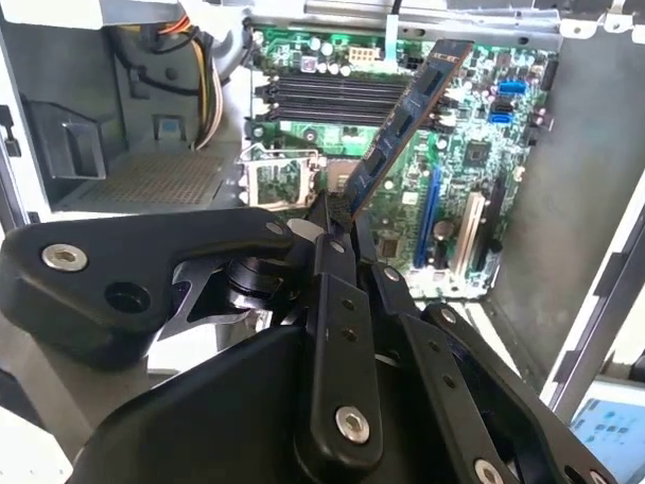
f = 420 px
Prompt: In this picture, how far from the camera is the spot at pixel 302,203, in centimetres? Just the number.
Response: 37.4

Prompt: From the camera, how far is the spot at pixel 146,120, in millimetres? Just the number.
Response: 352

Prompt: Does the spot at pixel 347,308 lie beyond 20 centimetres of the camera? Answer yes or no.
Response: no

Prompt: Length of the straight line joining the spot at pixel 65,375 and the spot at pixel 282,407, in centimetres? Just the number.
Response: 3.4

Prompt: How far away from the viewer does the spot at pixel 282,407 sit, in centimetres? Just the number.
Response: 6.9

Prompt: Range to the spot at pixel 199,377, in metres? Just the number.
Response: 0.068

